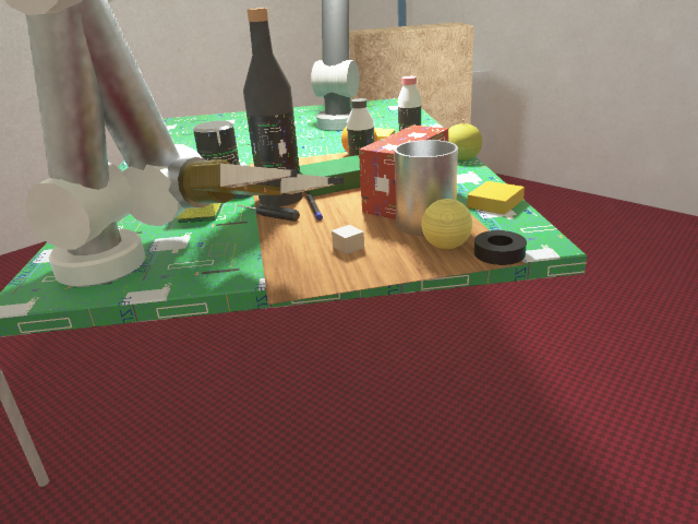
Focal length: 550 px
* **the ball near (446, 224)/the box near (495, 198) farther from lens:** box
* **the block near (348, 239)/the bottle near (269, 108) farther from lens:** bottle
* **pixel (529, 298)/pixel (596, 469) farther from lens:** pixel (529, 298)
